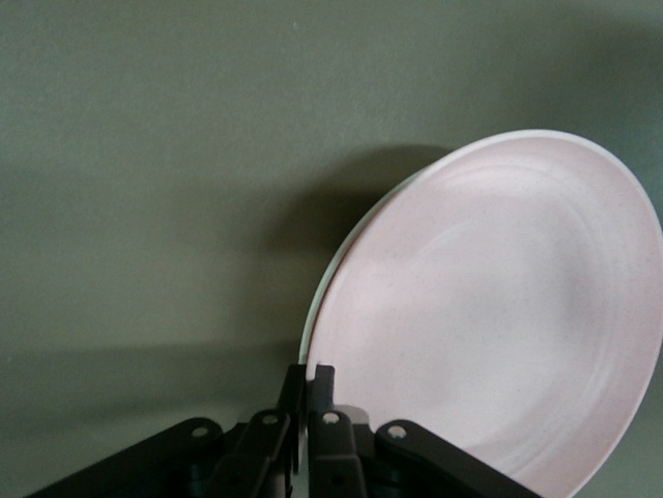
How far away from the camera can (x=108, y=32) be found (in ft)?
0.442

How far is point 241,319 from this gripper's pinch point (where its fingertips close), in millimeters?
46

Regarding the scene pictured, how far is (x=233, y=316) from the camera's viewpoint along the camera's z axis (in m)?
0.170

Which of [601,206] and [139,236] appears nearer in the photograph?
[139,236]

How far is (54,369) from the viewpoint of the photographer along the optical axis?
0.494ft

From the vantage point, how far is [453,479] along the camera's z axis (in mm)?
93

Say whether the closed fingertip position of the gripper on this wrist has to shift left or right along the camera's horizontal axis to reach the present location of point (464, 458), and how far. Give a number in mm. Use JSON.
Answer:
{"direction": "right", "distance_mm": 43}

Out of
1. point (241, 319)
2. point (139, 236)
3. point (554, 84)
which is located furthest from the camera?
point (554, 84)

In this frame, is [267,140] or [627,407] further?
[627,407]

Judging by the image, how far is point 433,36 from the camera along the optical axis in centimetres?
17.4

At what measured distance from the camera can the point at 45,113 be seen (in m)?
0.133

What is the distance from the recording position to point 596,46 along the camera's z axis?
0.203m

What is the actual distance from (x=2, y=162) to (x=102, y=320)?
0.063 m

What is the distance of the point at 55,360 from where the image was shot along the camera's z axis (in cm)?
15.0

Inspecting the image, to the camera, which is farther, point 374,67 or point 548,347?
point 548,347

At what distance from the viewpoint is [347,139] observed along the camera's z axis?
17.0 cm

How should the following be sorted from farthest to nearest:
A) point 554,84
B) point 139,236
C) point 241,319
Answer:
point 554,84, point 241,319, point 139,236

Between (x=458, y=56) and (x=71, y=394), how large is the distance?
0.215 m

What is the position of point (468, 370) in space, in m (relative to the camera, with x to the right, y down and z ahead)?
(0.065, 0.057, 0.194)

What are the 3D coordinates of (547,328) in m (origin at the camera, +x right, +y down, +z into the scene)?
(0.108, 0.038, 0.203)

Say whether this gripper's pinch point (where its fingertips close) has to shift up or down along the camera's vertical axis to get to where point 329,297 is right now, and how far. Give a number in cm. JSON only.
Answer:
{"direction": "up", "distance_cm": 4.6}

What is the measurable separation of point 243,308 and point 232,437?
0.061 meters

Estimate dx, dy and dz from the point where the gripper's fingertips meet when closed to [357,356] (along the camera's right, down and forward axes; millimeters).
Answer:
(20, -19, 3)

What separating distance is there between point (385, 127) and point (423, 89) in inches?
0.96

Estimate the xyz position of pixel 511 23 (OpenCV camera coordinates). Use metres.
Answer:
(0.082, -0.107, 0.185)

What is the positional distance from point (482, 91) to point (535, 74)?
32mm

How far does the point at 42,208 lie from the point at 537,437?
0.244 m
